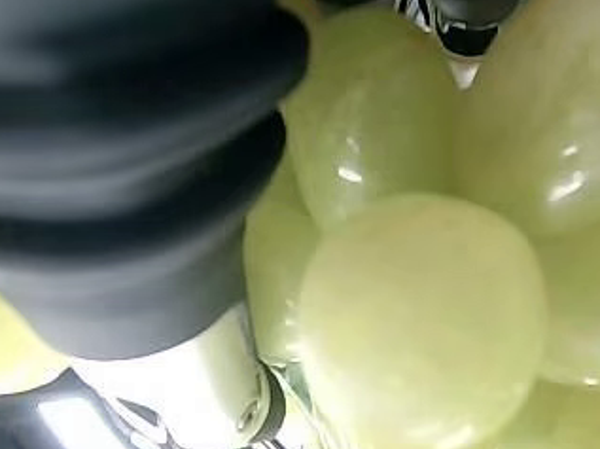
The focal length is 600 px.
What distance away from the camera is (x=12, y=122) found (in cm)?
5.5

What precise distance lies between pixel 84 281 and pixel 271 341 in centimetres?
3.5

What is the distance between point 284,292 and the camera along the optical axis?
9.2 centimetres

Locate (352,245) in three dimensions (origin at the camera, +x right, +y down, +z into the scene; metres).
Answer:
(0.006, 0.002, 0.069)

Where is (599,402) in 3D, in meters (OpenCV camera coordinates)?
(0.041, 0.024, 0.075)

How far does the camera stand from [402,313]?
6.3cm

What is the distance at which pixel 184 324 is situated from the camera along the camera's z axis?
7.9cm

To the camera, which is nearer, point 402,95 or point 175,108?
point 175,108

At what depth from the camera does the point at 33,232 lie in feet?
0.217

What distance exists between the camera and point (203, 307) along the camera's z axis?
8.0cm

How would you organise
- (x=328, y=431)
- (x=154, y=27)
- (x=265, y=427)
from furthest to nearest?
(x=265, y=427) > (x=328, y=431) > (x=154, y=27)

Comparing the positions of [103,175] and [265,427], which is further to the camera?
[265,427]

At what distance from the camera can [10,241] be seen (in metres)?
0.066

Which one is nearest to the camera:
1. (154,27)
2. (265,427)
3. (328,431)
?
(154,27)

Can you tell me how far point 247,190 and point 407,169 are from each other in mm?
22

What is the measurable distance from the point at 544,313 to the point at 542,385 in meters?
0.016

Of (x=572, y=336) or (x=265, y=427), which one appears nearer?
(x=572, y=336)

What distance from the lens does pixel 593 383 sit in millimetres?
72

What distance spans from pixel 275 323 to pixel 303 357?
0.021m

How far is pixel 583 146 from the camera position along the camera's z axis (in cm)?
6.3

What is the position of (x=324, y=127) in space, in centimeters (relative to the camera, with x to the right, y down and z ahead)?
(0.3, -1.2, 8.1)

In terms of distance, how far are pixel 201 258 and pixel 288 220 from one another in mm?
20

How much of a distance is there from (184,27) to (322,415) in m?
0.047
